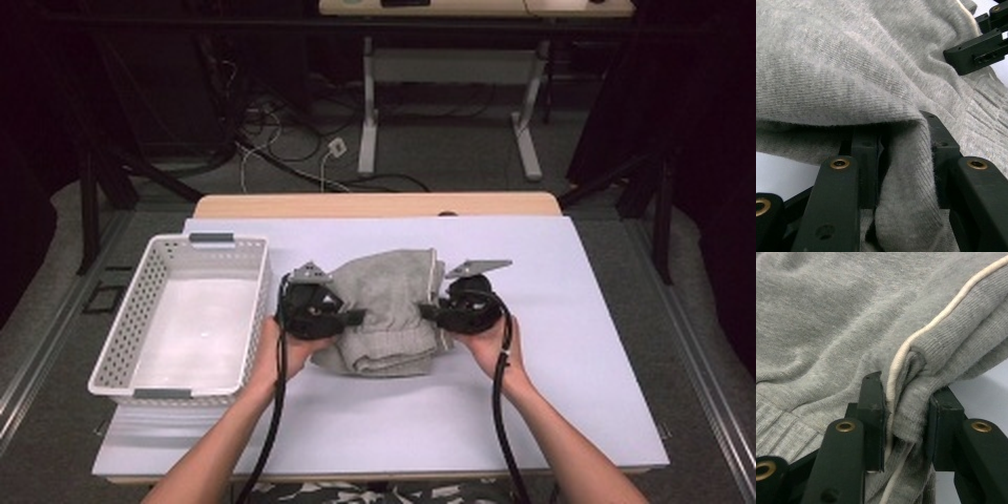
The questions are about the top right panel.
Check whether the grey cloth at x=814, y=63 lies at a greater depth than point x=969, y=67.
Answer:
Nope
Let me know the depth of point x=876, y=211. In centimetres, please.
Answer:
8.4 centimetres
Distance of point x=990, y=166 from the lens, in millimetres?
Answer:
72 millimetres
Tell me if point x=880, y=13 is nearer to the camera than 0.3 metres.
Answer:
Yep
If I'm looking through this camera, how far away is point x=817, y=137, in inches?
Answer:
4.0 inches
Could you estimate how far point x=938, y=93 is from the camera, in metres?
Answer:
0.164 metres
